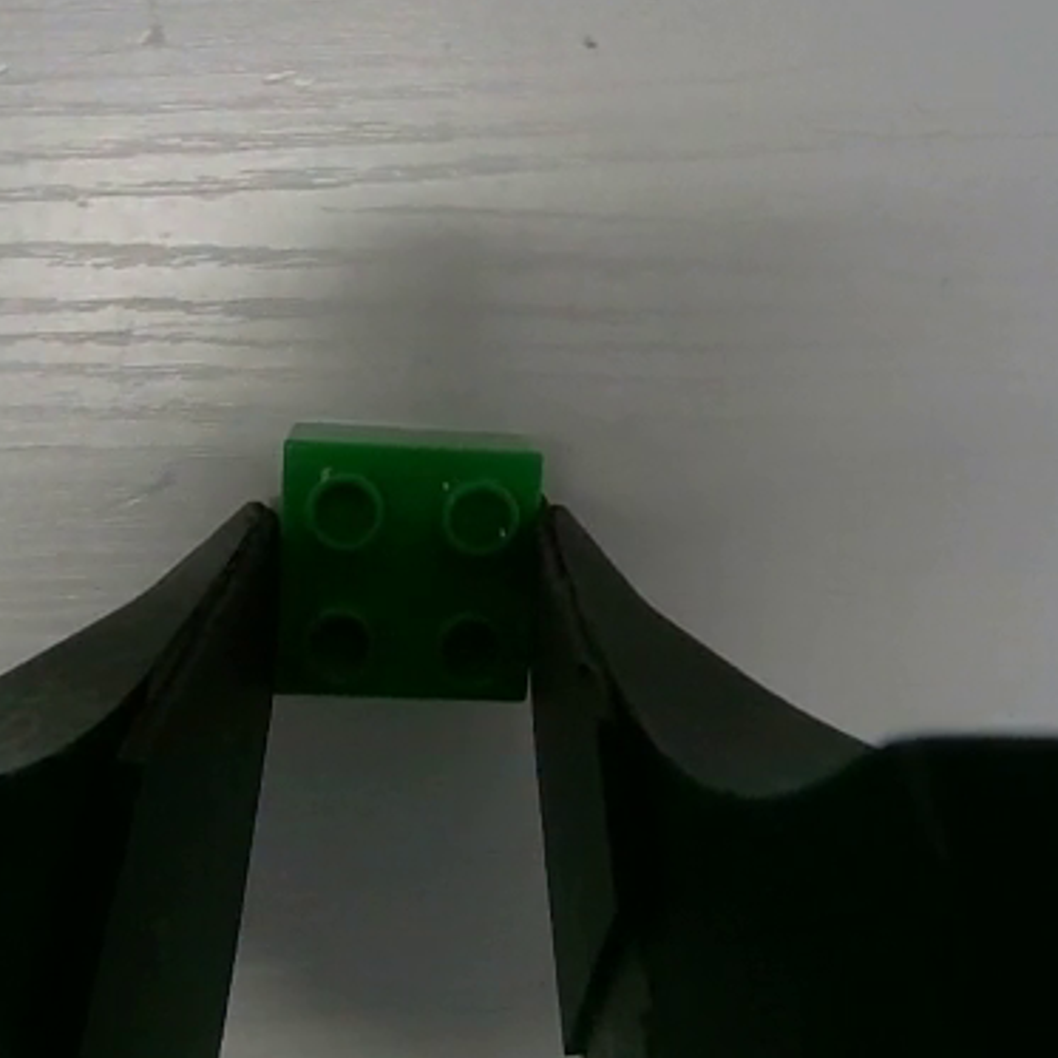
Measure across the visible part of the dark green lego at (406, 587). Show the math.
Real size ≈ 3.3 cm
Endpoints: (401, 695), (414, 431)
Size in pixels = √((414 − 401)² + (695 − 431)²) = 264 px
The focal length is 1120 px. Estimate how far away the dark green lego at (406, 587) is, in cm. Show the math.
Depth = focal length × real size ÷ size in pixels = 1120 × 3.3 ÷ 264 = 14.0 cm
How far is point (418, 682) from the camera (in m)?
0.138
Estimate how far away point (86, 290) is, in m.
0.149
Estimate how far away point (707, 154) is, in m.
0.154
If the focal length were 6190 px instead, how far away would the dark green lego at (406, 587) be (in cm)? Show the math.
Depth = focal length × real size ÷ size in pixels = 6190 × 3.3 ÷ 264 = 77.4 cm
